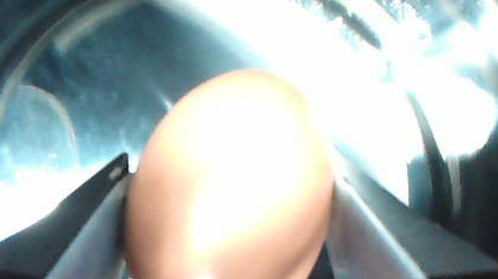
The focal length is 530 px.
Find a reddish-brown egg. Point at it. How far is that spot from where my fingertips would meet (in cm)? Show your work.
Where the fingertips would meet: at (227, 166), depth ~ 13.4 cm
Reddish-brown egg: at (230, 137), depth ~ 10.7 cm
Forward = object depth - fingertip depth = 10.7 - 13.4 = -2.7 cm
Right of the fingertips ~ 0.1 cm
Down from the fingertips ~ -1.1 cm
Distance = sqrt(forward**2 + right**2 + down**2) = sqrt((-2.7)**2 + 0.1**2 + (-1.1)**2) = 2.9 cm
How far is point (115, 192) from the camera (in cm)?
11.1
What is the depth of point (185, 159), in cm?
10.6
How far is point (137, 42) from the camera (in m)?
0.16
